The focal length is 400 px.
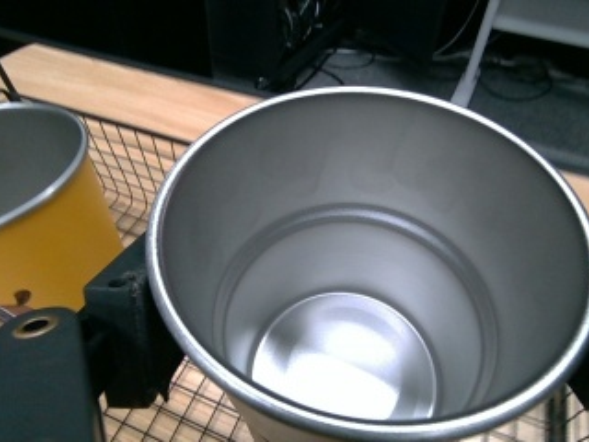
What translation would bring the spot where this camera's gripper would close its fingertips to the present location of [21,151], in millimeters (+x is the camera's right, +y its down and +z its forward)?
(-149, -40, 92)

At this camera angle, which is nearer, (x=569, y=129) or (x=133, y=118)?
(x=133, y=118)

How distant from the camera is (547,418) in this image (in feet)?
0.635

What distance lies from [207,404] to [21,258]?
0.110 m

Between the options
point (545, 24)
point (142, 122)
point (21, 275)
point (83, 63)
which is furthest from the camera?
point (545, 24)

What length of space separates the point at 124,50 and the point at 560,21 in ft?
4.650

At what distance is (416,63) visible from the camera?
146.2 cm

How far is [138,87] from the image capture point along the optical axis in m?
0.415

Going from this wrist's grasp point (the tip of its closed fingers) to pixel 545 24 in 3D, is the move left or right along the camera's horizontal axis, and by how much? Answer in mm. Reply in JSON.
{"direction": "right", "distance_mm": 860}

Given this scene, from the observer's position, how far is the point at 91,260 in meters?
0.185

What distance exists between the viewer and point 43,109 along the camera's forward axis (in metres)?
0.190

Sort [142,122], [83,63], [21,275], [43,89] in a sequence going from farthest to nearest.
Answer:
[83,63] > [43,89] > [142,122] > [21,275]

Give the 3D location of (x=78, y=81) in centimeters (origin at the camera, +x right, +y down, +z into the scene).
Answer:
(-22.1, -14.3, 42.4)

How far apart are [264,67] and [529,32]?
957 mm

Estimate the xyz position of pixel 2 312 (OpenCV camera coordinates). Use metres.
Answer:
(-0.122, 0.038, 0.176)

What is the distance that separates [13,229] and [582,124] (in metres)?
1.737

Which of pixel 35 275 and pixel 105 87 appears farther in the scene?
pixel 105 87

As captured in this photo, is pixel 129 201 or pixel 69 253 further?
pixel 129 201

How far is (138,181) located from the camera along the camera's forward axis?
1.056 feet

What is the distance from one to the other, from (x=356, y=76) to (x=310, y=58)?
205 millimetres

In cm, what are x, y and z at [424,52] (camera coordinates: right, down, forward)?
(46.7, -60.5, 140.4)

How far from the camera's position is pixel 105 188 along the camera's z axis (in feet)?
1.045

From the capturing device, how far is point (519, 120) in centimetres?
141.0

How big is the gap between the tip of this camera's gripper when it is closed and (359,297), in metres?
0.017

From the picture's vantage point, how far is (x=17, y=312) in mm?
177

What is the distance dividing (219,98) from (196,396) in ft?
0.934
